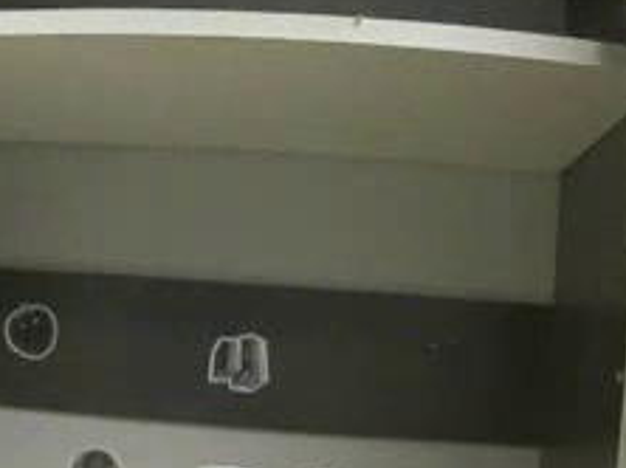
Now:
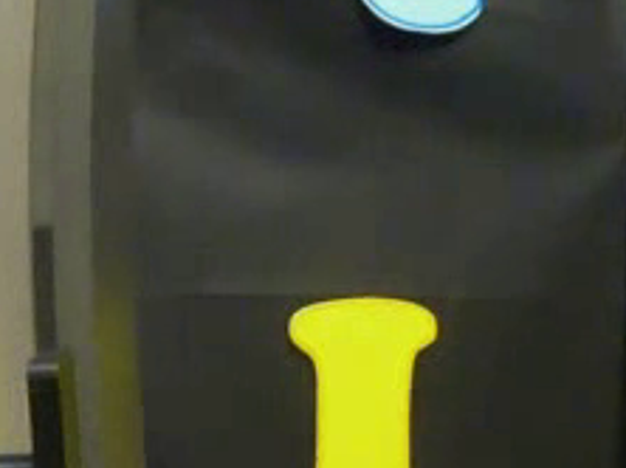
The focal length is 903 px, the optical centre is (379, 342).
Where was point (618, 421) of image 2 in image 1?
out of view
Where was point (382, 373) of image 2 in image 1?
out of view
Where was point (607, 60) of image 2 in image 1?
out of view
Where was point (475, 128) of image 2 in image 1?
out of view
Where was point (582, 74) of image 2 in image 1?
out of view
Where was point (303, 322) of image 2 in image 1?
out of view
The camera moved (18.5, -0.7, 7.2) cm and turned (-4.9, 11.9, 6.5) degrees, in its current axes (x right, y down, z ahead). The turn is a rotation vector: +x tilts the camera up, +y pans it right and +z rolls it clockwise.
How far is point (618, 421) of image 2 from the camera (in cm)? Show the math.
Match in image 1: out of view, so can't triangulate
Depth by eye ≈ 112.6 cm
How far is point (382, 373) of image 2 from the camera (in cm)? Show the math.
Match in image 1: out of view, so can't triangulate
Depth by eye ≈ 103.8 cm
